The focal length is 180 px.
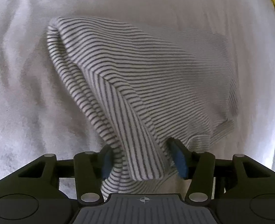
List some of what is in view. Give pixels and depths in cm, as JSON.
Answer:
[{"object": "pale blanket", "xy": [9, 85], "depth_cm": 13.9}]

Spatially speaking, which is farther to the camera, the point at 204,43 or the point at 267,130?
the point at 267,130

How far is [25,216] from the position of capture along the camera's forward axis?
0.048 meters

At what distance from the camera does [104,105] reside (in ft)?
0.463

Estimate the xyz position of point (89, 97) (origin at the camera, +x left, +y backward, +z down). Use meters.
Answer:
(0.038, -0.142, -0.011)

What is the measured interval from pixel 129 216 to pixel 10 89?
15.4 cm

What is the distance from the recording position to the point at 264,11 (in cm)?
60.7

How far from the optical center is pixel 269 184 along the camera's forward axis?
6.2cm

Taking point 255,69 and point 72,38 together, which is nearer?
point 72,38

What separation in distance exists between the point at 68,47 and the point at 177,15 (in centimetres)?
19.9

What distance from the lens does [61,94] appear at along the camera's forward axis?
168mm

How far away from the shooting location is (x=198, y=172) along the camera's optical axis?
0.080 metres

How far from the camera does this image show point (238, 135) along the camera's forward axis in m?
0.398

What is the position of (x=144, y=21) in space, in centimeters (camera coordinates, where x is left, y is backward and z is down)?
(-0.8, -22.3, -12.0)

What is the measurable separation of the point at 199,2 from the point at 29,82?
12.91 inches

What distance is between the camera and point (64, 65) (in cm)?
14.3

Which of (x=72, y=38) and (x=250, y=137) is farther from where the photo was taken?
(x=250, y=137)

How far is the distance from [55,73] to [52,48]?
0.95 inches
